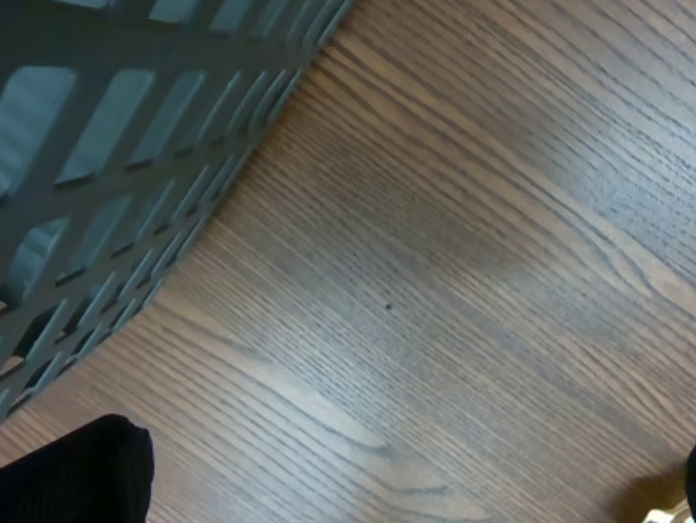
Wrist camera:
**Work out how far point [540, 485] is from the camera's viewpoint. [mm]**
290mm

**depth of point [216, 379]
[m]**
0.323m

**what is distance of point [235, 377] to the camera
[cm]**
32.0cm

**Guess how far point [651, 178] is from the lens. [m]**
0.236m

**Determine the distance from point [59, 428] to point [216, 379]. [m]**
0.113m

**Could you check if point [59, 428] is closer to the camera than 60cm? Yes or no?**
yes

